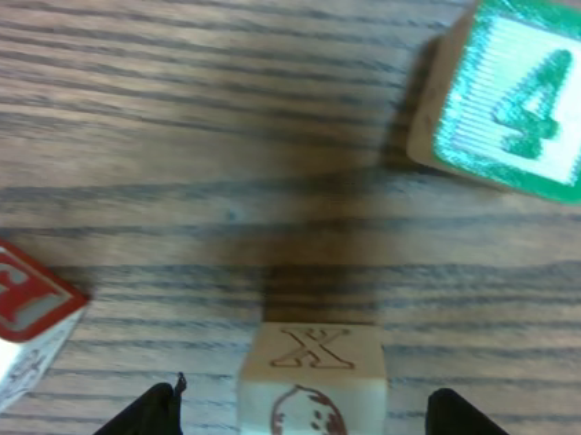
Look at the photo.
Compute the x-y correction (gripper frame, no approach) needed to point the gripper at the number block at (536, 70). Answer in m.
0.037 m right / 0.067 m up.
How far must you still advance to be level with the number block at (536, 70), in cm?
Around 0.8 cm.
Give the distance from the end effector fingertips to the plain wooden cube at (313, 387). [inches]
Around 0.5 in.
